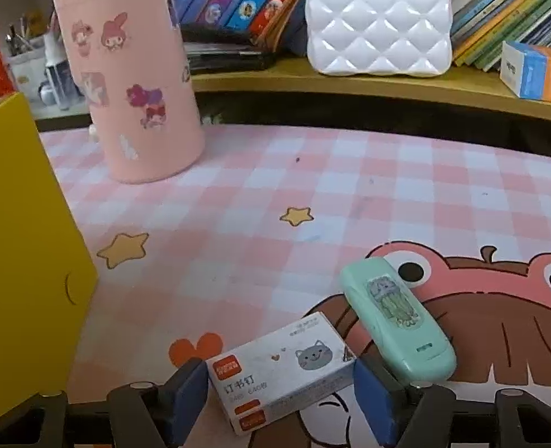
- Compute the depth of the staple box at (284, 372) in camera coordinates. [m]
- around 0.148 m
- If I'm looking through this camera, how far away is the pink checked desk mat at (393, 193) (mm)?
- around 265 mm
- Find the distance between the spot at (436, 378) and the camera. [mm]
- around 143 mm
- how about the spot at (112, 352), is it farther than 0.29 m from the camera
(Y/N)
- N
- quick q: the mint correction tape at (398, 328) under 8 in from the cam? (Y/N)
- Y
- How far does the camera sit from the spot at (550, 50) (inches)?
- around 11.5 in
